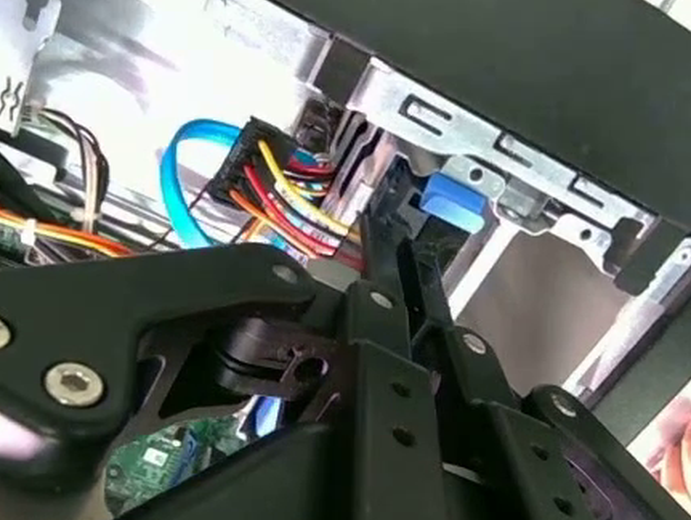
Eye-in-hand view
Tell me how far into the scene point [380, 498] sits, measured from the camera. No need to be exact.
I'd say 0.07 metres.
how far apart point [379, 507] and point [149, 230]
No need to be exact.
They're about 0.29 metres apart.
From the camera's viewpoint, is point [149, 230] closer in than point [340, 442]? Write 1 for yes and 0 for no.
0
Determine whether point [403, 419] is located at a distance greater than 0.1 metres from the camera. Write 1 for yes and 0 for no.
0
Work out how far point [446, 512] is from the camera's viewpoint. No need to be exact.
Estimated at 0.07 metres.
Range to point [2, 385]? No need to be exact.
It's roughly 0.06 metres from the lens.
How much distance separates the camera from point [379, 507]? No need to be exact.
Close to 0.07 metres.
